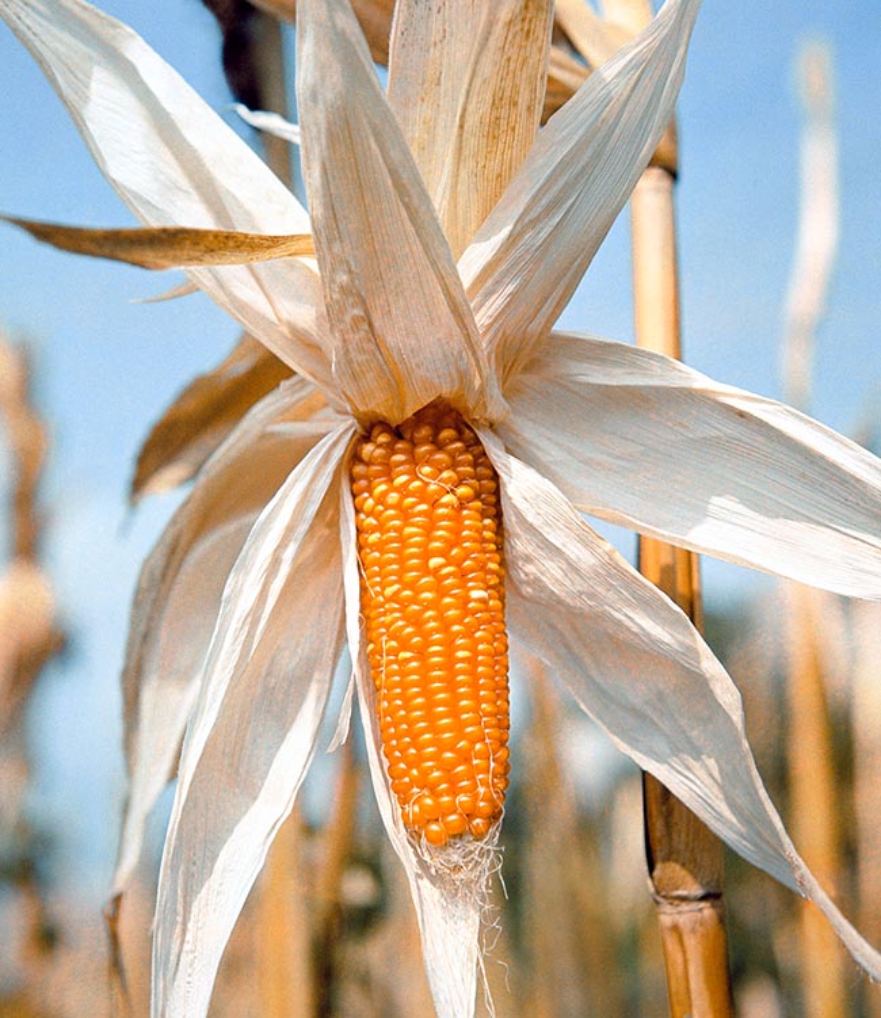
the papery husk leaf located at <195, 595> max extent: 17.6 centimetres.
